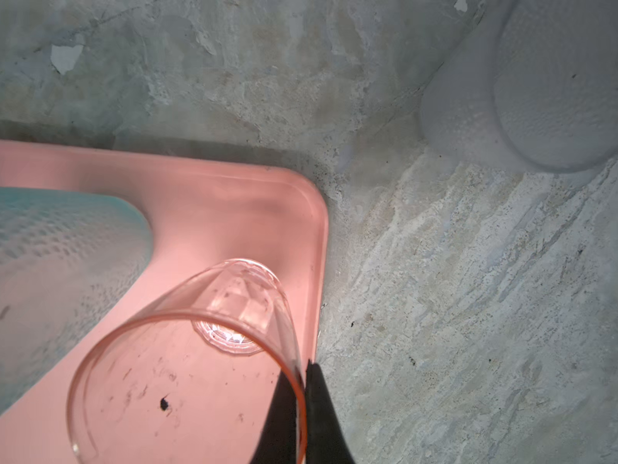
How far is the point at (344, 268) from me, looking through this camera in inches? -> ~7.7 in
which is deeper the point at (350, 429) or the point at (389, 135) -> the point at (350, 429)
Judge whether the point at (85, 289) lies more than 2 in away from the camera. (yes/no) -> yes
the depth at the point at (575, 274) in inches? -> ~8.7 in
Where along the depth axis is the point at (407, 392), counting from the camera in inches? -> ~8.8 in
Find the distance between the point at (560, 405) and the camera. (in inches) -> ~9.6 in
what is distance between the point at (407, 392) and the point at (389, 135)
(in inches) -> ~7.6 in
